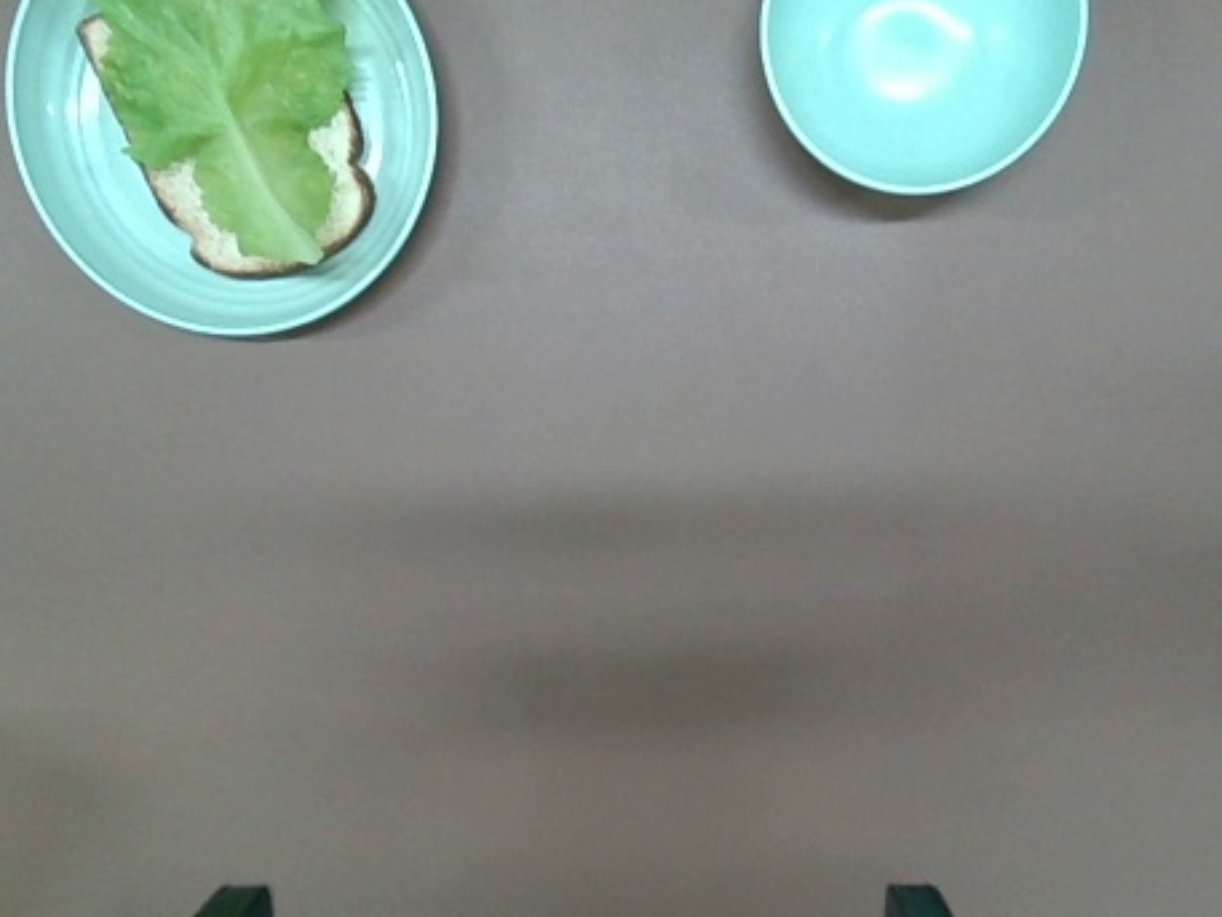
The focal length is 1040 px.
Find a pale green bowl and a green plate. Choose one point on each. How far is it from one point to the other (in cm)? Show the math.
Pale green bowl: pixel (926, 4), depth ≈ 46.3 cm
Green plate: pixel (94, 204), depth ≈ 49.2 cm
Offset across the image ≈ 39.8 cm
Depth offset = 49.2 − 46.3 = 2.9 cm
Distance = √(offset across the image² + depth offset²) = √(39.8² + 2.9²) = 39.9 cm
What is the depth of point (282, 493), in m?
0.529
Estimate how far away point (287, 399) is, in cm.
52.0
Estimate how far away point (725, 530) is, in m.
0.526
